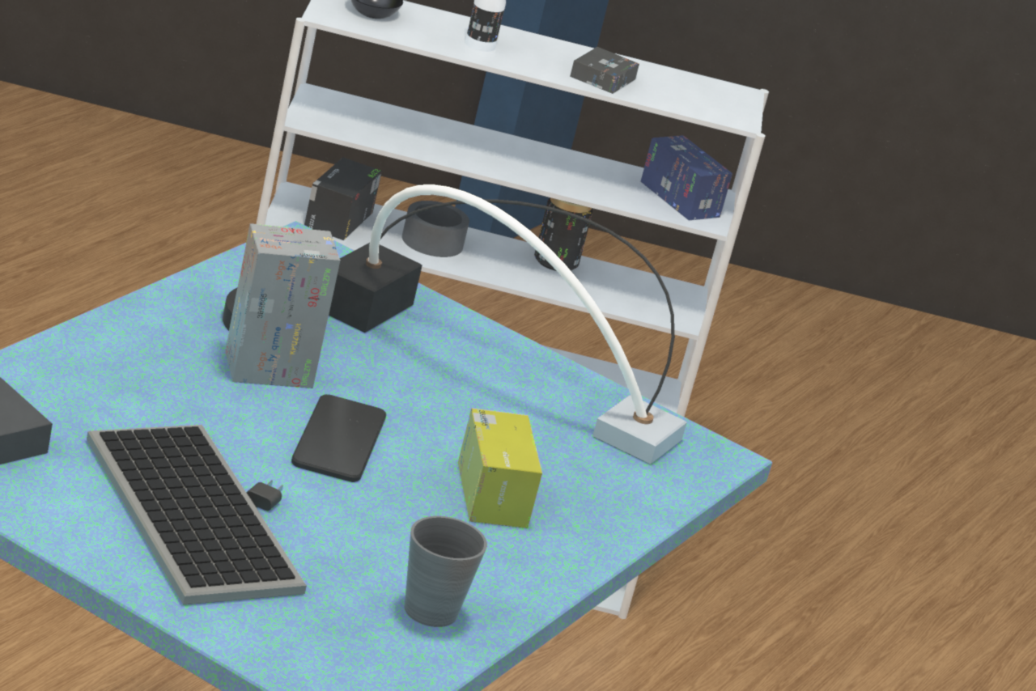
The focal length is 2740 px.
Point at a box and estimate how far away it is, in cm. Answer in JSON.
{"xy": [282, 306], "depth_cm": 303.2}
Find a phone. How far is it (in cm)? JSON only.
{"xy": [339, 438], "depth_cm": 299.7}
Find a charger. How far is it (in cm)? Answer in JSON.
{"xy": [265, 495], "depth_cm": 284.7}
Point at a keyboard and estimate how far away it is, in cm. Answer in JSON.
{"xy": [195, 515], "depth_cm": 278.4}
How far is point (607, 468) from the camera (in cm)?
308.5
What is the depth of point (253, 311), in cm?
302.7
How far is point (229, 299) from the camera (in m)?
3.185
